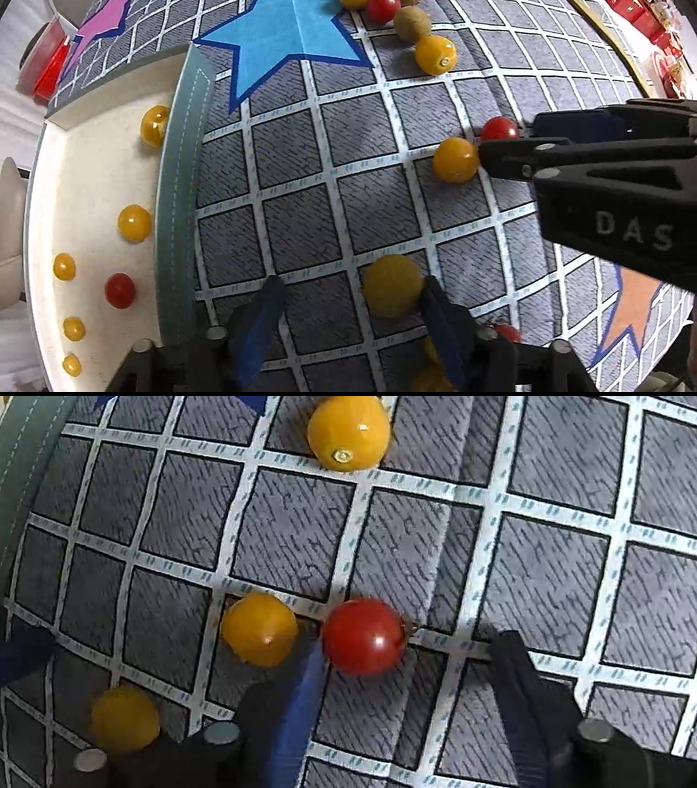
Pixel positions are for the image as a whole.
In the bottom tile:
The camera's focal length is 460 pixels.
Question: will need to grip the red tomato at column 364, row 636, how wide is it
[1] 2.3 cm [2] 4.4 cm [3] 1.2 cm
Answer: 1

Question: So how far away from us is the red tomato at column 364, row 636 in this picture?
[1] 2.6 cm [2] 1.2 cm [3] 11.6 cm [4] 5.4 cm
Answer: 3

